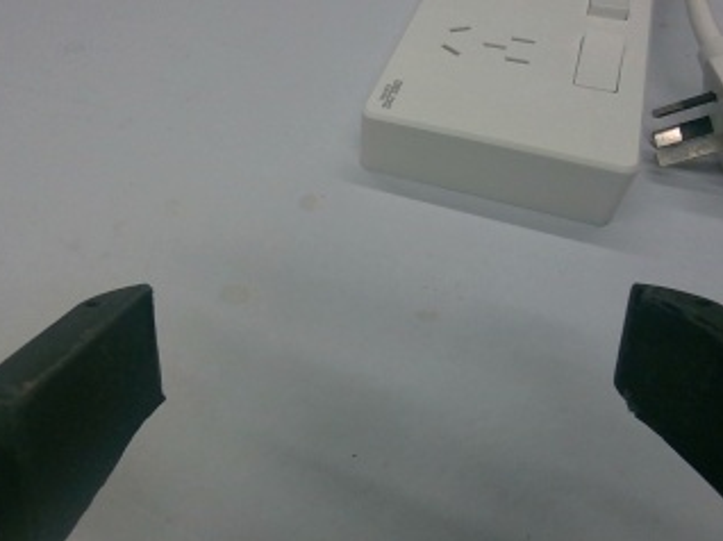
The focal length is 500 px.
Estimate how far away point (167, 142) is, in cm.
19.3
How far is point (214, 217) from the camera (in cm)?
17.0
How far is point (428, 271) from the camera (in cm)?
15.3
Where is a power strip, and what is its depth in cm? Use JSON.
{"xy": [503, 119], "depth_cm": 15.5}
